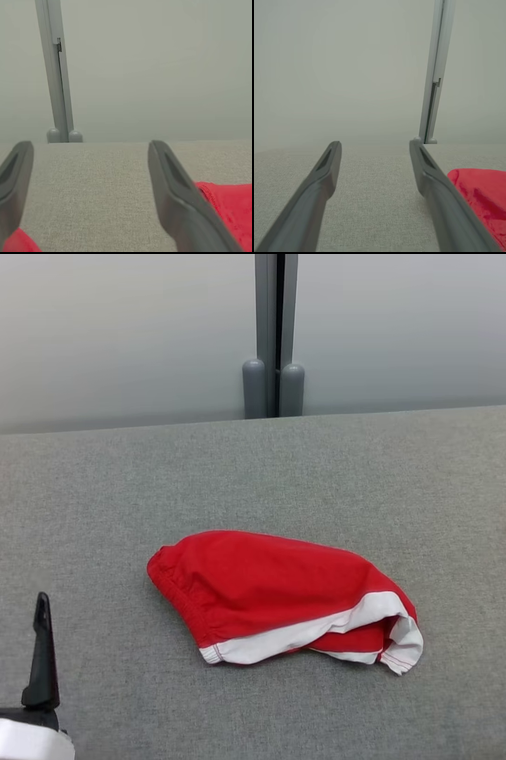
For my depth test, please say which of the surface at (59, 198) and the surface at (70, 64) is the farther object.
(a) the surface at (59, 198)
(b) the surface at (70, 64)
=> (b) the surface at (70, 64)
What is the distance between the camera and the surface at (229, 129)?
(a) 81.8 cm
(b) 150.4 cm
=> (a) 81.8 cm
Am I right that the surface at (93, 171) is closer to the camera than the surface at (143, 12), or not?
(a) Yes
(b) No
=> (a) Yes
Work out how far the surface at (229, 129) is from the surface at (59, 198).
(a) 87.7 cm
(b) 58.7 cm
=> (b) 58.7 cm
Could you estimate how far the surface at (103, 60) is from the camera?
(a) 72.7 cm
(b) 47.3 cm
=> (a) 72.7 cm
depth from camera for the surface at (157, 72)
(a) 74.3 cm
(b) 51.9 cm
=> (a) 74.3 cm
